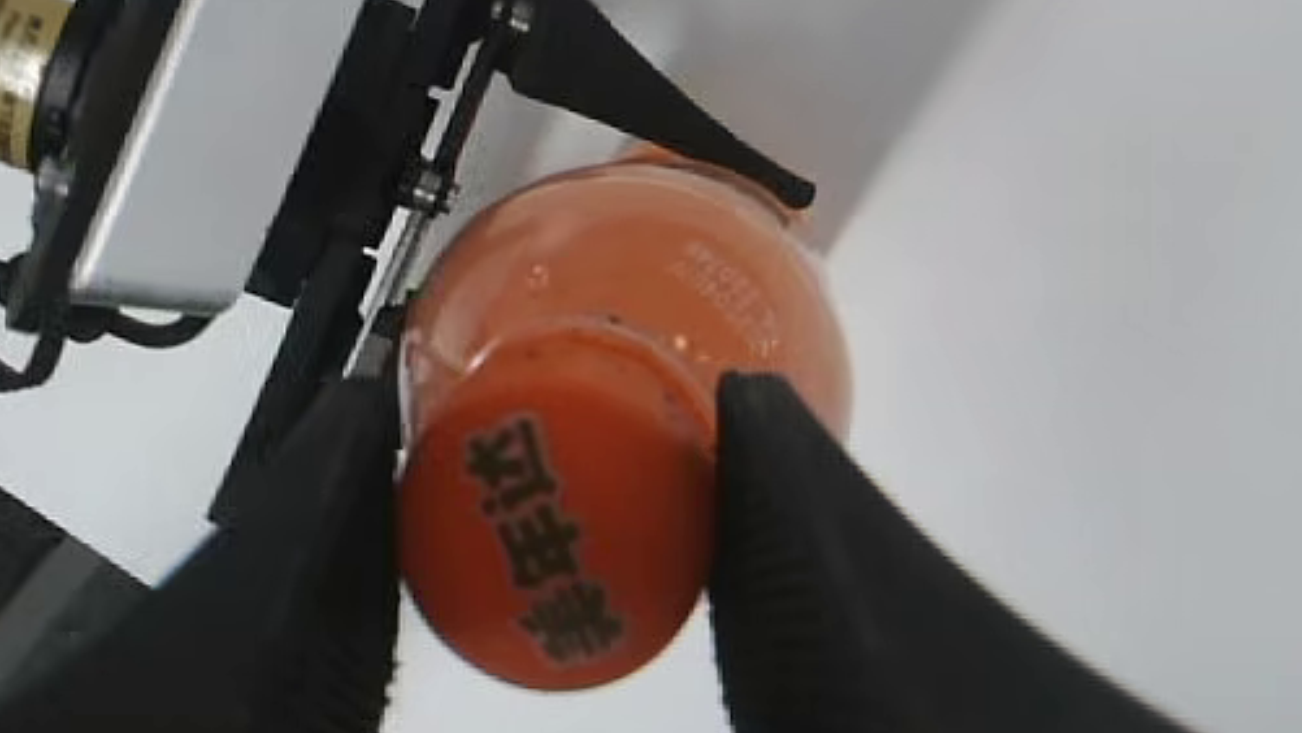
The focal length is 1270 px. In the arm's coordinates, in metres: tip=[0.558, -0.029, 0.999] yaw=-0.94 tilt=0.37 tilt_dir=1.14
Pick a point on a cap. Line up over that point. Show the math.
Cap: pixel (557, 531)
Going straight down, the gripper lands at: (562, 476)
Gap right in the picture ≈ 0.002 m
Gap up in the picture ≈ -0.001 m
Picture right, in the arm's axes = (cos(yaw), sin(yaw)) = (cos(-0.94), sin(-0.94)) = (0.590, -0.808)
Picture up, in the arm's axes = (-sin(yaw), cos(yaw)) = (0.808, 0.590)
Move = gap right × picture right + gap up × picture up = 0.002 × (0.590, -0.808) + (-0.001) × (0.808, 0.590) = (0.000, -0.002) m
Goal = tip + move = (0.558, -0.029) + (0.000, -0.002) = (0.558, -0.031) m
Length of the move = √(0.000² + (-0.002)²) = 0.002 m
Already lined up (within 0.02 m)? 0.002 < 0.02, so yes
